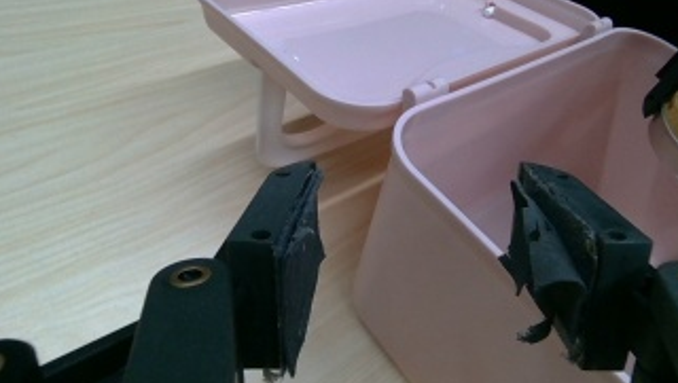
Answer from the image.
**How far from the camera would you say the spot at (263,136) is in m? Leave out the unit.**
0.279

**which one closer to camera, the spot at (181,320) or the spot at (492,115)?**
spot at (181,320)

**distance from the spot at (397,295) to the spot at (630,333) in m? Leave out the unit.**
0.137

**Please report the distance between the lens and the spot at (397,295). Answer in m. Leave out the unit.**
0.207

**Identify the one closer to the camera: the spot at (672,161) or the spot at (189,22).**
spot at (672,161)

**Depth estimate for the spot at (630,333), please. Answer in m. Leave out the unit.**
0.074

